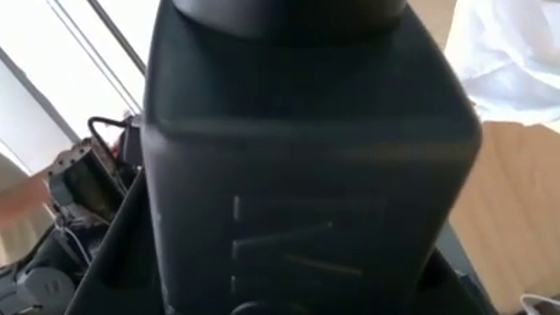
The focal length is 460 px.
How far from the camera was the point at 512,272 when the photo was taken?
4.120 feet

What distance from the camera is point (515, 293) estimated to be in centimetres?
128.9

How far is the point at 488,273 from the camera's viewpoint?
4.112 ft

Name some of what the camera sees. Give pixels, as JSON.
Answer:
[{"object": "bottle", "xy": [301, 184]}]

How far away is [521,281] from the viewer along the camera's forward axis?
4.165 feet

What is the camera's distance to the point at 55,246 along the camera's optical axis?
0.45m

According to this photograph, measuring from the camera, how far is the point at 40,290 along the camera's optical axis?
45.6 cm

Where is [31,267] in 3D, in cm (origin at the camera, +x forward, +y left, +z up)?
(44.8, 26.0, -11.6)

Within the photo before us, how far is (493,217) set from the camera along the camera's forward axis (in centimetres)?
117.6

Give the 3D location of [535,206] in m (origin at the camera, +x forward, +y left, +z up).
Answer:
(1.157, -0.595, -0.116)

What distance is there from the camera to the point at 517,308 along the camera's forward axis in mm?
1310
